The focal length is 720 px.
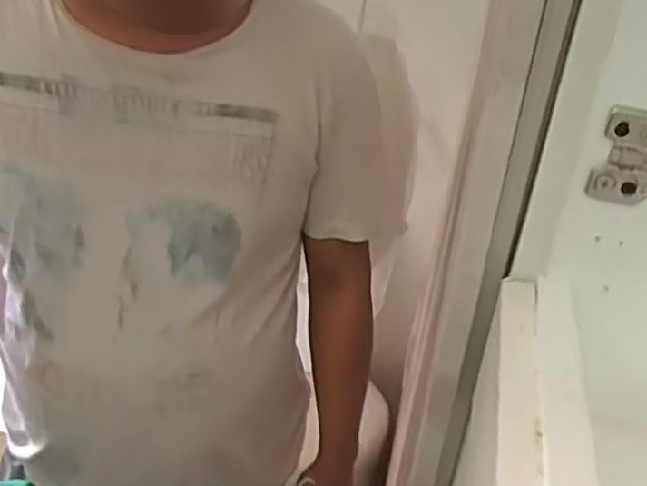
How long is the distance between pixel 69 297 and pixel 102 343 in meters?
0.056

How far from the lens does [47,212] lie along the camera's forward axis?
27.71 inches

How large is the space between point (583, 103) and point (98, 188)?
46.2 centimetres

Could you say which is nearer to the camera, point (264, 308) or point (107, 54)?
point (107, 54)

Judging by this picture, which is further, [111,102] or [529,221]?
[111,102]

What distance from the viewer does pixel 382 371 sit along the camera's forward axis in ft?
5.597

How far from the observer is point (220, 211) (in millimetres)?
713

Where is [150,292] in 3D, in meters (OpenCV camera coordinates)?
(-0.168, 0.049, 0.703)

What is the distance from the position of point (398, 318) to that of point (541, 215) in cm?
118.5

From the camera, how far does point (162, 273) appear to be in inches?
27.89

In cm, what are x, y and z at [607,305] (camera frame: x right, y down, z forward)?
(17.7, 3.9, 43.8)

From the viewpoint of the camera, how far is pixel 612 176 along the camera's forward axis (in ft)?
1.323

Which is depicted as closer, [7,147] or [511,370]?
[511,370]

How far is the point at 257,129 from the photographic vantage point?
708mm

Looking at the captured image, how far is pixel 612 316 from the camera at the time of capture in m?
0.440

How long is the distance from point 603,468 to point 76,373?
0.486 meters

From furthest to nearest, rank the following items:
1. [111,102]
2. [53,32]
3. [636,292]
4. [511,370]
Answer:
[53,32] → [111,102] → [636,292] → [511,370]

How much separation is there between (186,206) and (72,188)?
4.24 inches

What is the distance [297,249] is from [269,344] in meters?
0.110

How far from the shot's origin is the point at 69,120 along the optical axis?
0.677 meters

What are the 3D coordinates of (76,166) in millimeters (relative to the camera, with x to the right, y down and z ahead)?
(-233, -72, 688)

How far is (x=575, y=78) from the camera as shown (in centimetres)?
40.8

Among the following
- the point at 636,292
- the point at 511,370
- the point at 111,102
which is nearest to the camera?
the point at 511,370
